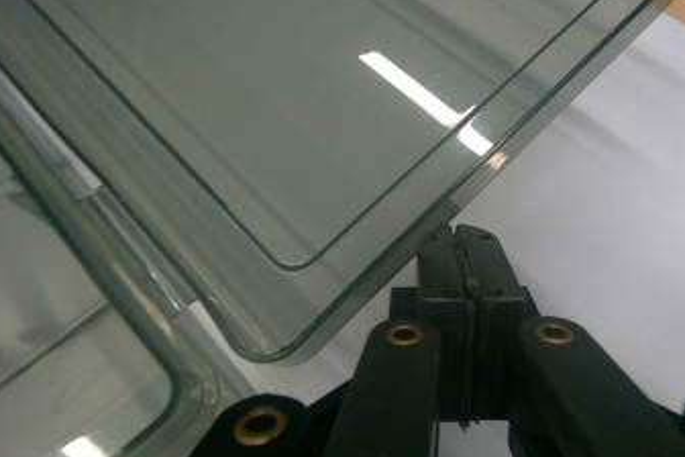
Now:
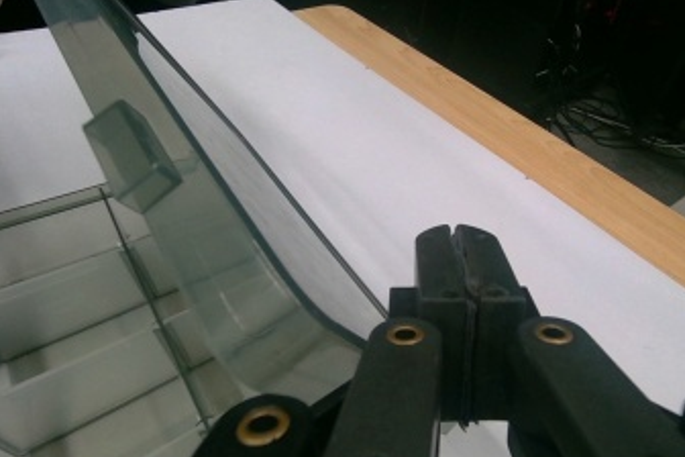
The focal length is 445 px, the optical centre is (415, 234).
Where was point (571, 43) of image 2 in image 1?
out of view
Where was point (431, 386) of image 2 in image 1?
on the gripper
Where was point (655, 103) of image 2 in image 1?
out of view
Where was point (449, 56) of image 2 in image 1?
out of view
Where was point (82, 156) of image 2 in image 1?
out of view
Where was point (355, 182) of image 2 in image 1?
out of view
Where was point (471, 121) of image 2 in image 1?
out of view
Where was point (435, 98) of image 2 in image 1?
out of view
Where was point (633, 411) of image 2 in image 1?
on the gripper
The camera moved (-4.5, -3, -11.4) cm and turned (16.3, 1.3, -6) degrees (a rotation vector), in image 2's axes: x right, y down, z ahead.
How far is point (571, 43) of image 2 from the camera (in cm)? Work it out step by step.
Match in image 1: out of view, so can't triangulate
Estimated depth ≈ 158.0 cm
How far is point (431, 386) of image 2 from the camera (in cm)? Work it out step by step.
Match in image 1: it moves with the camera, so can't triangulate
Estimated depth ≈ 5.9 cm
